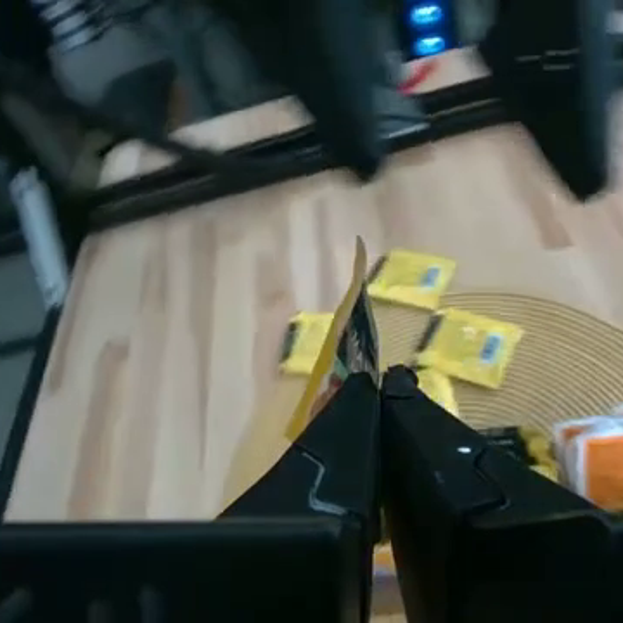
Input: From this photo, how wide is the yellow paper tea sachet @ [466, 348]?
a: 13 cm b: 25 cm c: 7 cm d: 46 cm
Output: c
